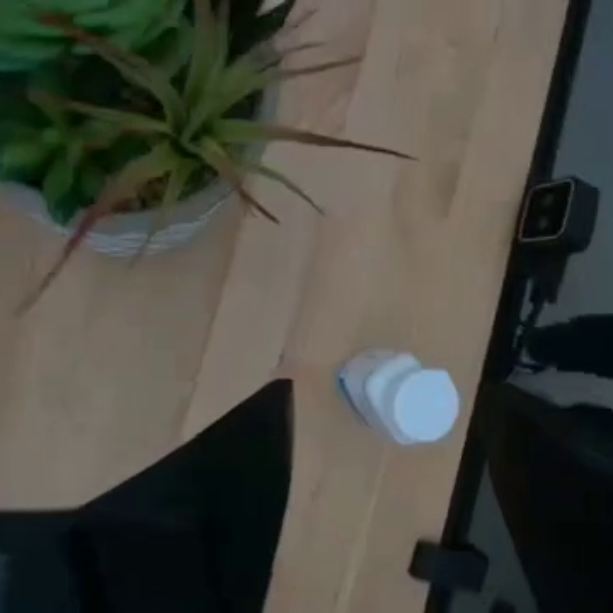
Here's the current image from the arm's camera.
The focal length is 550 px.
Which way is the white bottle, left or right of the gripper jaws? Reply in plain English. Aligning the TCP with the white bottle requires a shift to the right.
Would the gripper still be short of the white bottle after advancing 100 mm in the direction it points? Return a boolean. True
